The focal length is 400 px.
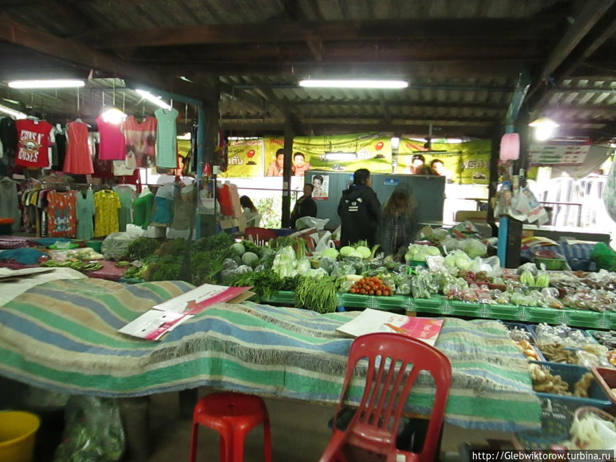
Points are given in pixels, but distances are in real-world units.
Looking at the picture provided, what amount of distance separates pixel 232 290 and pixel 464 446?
1.87 metres

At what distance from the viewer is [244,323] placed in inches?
89.9

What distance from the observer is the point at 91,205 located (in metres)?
8.20

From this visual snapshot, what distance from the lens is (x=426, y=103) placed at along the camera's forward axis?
27.8 feet

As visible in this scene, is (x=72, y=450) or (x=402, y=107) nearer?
(x=72, y=450)

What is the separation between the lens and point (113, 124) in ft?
20.9

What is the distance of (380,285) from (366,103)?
5801 mm

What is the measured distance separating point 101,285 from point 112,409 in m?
0.96

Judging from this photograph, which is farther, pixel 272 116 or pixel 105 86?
pixel 272 116

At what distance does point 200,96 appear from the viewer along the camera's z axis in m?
6.78

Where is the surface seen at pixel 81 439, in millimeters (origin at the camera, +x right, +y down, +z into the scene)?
(-1535, 1412, 2730)

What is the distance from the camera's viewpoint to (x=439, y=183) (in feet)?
30.9

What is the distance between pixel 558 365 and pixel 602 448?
764 millimetres

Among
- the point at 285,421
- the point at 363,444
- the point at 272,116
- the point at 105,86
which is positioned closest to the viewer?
the point at 363,444

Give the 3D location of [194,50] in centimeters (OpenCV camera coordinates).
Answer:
(-156, -247, 554)

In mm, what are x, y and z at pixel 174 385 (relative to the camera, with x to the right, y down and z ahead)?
(-698, 807, 2115)

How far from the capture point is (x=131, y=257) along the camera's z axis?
5.32 m

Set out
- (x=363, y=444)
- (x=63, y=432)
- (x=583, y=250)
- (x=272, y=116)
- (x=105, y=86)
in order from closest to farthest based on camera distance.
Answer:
(x=363, y=444) → (x=63, y=432) → (x=583, y=250) → (x=105, y=86) → (x=272, y=116)

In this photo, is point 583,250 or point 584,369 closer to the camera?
point 584,369

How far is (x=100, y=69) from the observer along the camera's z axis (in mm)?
5305

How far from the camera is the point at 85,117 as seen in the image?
1123 cm

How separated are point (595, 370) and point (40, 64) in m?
7.72

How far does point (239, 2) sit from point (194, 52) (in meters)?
1.39
